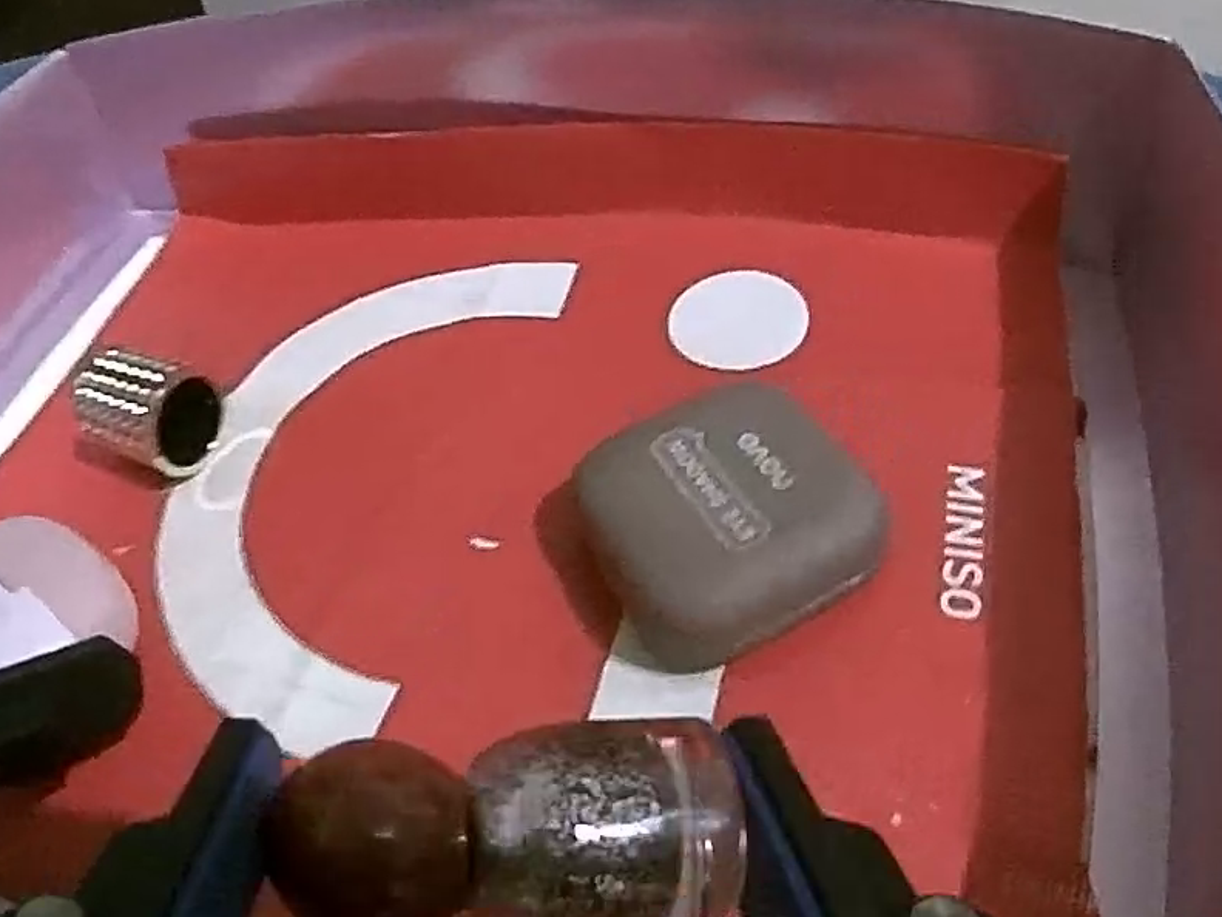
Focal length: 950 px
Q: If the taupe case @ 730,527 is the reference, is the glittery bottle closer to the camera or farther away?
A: closer
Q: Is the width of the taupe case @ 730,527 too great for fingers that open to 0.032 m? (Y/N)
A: Y
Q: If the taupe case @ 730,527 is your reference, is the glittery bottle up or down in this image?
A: down
